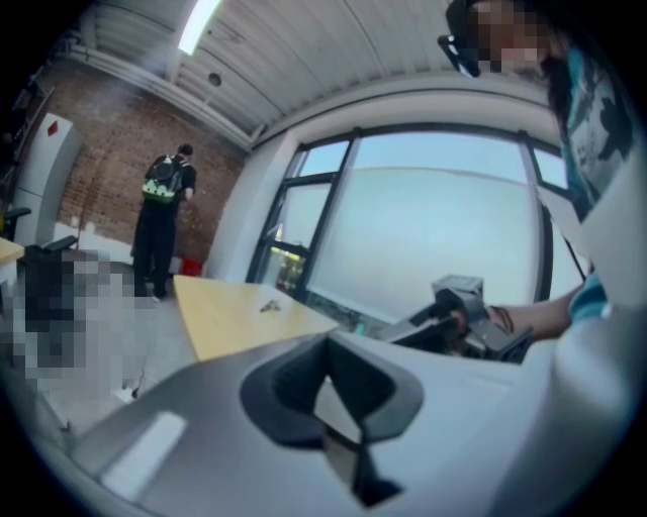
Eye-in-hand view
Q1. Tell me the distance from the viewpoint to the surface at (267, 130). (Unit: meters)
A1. 2.058 meters

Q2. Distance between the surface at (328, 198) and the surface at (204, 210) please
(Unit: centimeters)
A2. 228.2 centimeters

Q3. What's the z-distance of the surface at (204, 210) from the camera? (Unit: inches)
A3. 86.8 inches

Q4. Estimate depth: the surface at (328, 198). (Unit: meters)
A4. 1.435 meters

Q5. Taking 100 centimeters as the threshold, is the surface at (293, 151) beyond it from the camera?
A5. yes

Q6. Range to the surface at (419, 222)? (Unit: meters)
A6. 1.045 meters

